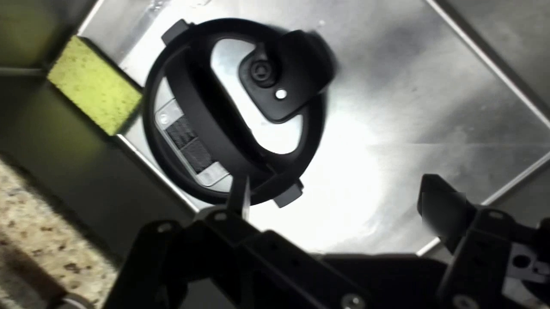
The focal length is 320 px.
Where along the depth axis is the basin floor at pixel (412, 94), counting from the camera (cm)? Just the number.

36.0

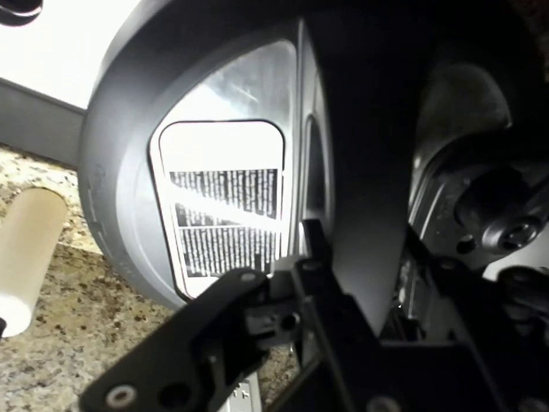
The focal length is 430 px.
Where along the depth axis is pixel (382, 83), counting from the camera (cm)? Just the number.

12.5

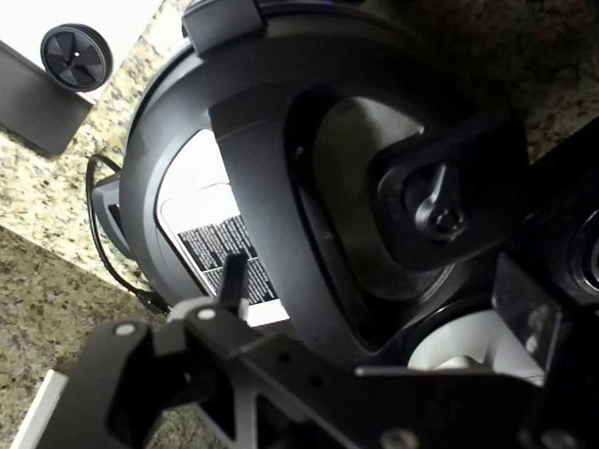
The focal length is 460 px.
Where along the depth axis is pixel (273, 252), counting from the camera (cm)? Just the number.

21.2

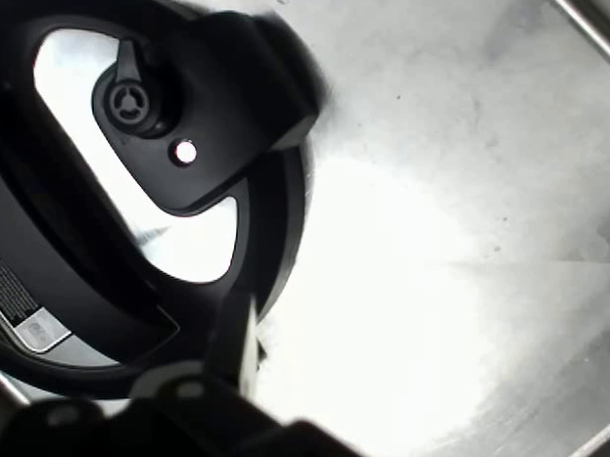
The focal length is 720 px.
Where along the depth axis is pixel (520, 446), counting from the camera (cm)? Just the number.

39.5

